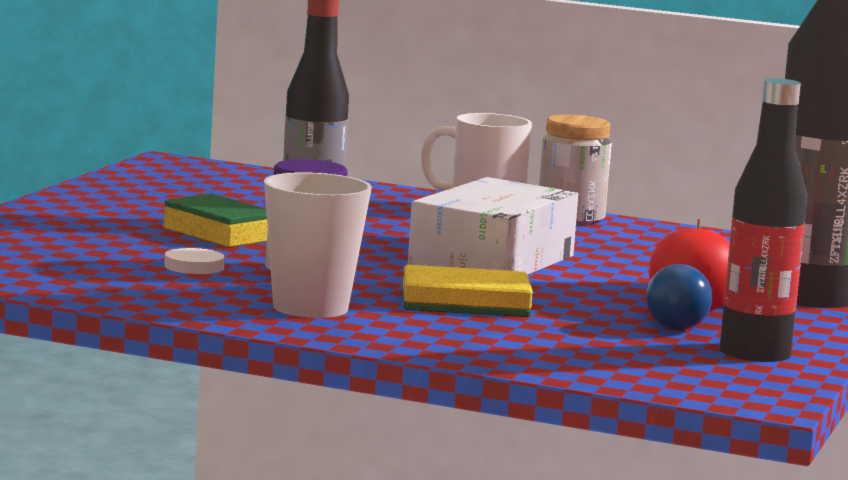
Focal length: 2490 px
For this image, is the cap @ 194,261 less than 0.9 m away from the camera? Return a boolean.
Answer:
False
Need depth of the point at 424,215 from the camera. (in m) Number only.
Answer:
2.30
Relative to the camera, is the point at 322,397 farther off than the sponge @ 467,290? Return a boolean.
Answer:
True
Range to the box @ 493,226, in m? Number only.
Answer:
2.26
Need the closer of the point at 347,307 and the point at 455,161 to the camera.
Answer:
point at 347,307
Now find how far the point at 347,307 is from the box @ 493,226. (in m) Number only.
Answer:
0.19
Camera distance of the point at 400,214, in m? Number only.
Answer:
2.54
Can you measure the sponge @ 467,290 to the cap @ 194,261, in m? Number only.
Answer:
0.26
